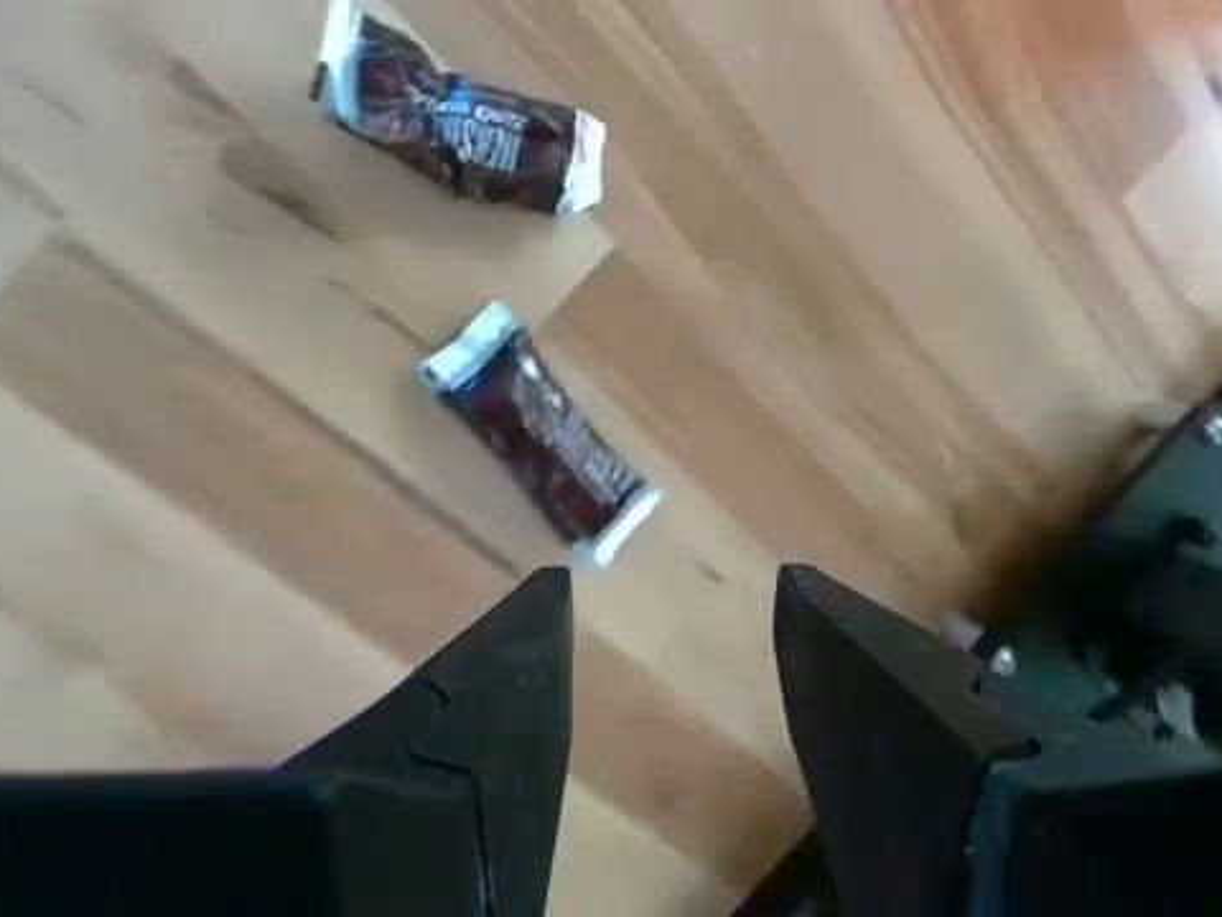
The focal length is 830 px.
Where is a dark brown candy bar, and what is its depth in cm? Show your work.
Location: (510, 149)
Edges: (318, 56), (598, 190)
Size in the image = sqrt((598 - 318)^2 + (190 - 56)^2) = 310 px
Real size ≈ 7.4 cm
Depth = focal length * real size / size in the image = 830 * 7.4 / 310 = 19.8 cm
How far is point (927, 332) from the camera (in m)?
0.269
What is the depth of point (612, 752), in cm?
28.1
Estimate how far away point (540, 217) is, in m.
0.226
